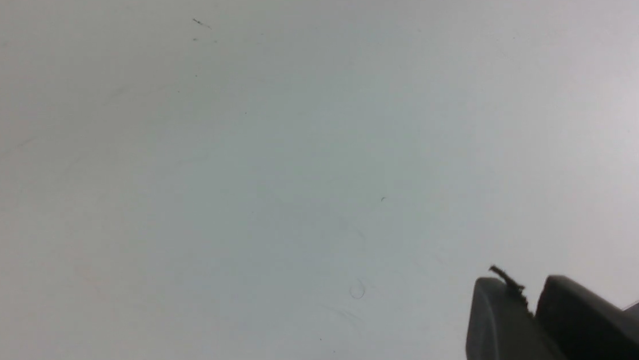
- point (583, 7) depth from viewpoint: 40.3 cm
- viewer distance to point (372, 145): 36.7 cm
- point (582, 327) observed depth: 9.5 cm
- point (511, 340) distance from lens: 9.0 cm
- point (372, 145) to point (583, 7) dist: 20.3 cm
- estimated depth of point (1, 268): 33.0 cm
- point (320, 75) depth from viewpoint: 37.2 cm
